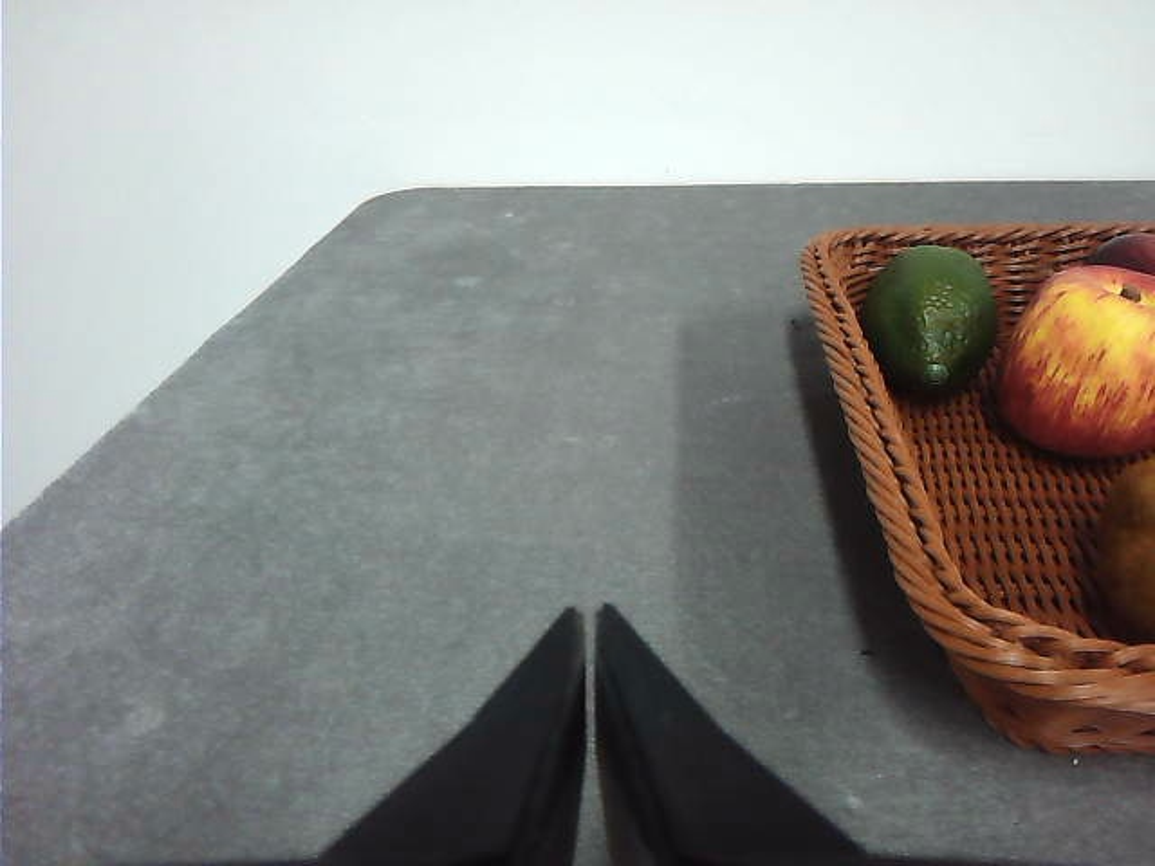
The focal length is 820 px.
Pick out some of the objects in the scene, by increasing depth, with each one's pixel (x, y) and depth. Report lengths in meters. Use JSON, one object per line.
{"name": "brown wicker basket", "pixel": [989, 534], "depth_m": 0.296}
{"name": "red yellow apple", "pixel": [1078, 376], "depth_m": 0.300}
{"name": "green avocado", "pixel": [928, 318], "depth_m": 0.348}

